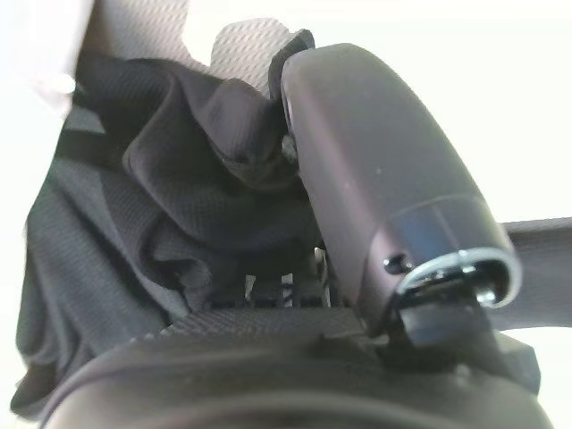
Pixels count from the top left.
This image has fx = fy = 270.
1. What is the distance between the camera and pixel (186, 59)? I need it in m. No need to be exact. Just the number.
0.14
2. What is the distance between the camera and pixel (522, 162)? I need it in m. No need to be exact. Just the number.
0.12
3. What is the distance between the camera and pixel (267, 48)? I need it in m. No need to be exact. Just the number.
0.13
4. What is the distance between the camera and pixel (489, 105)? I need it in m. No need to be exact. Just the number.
0.11
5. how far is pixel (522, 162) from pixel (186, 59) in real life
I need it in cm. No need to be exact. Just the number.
16
